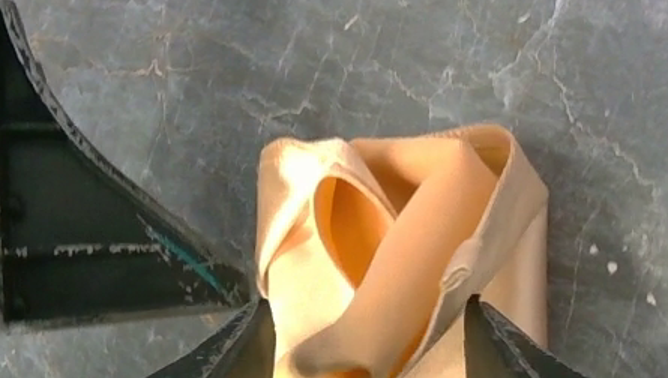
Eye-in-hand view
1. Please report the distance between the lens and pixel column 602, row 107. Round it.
19 cm
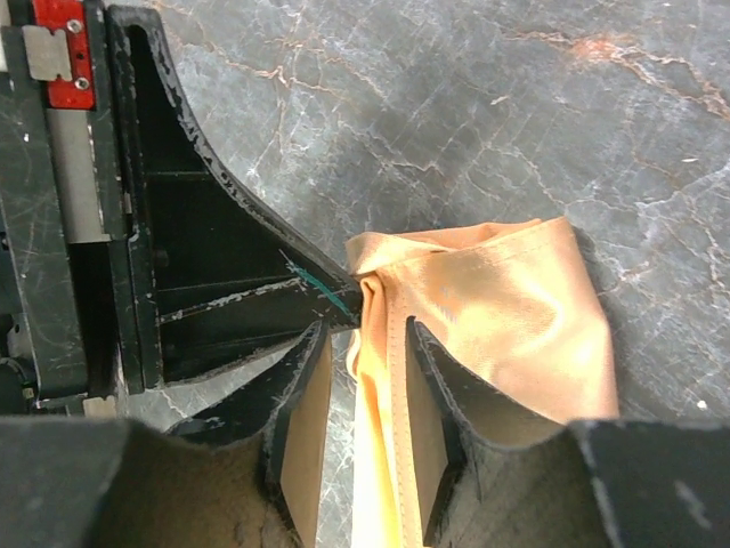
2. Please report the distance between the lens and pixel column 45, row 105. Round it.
10 cm
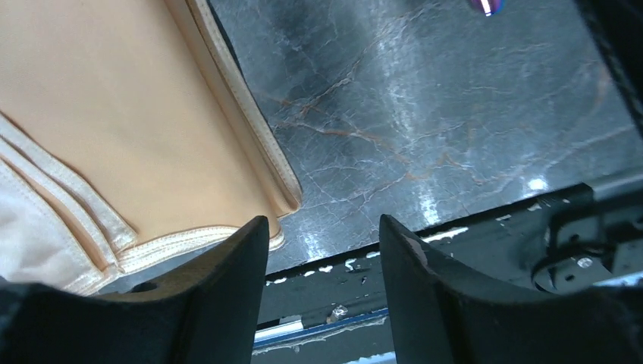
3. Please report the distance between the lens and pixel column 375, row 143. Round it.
17 cm
